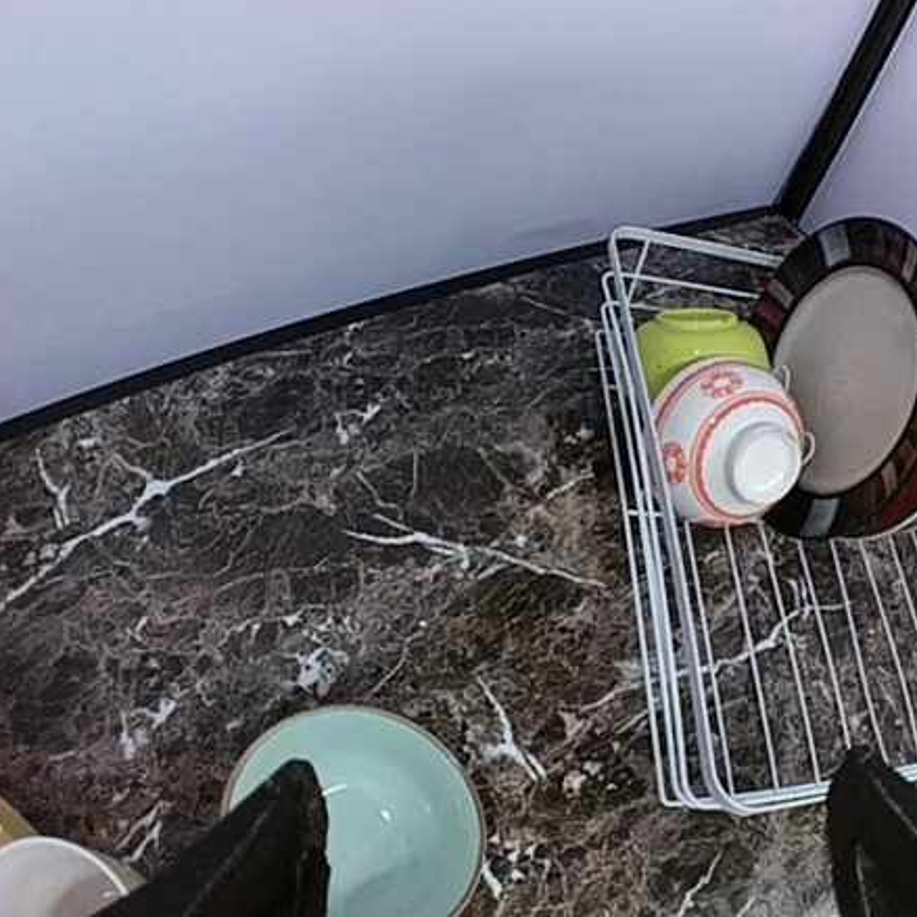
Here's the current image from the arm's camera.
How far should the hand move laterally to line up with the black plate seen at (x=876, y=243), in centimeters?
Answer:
Just about 20.3 centimeters to the right.
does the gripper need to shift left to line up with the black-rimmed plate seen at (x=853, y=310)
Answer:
No
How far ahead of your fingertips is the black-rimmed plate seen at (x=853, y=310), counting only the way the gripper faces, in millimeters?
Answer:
That'd be 390 millimeters.
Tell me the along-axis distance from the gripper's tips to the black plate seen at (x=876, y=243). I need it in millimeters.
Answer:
385 millimeters in the pointing direction.
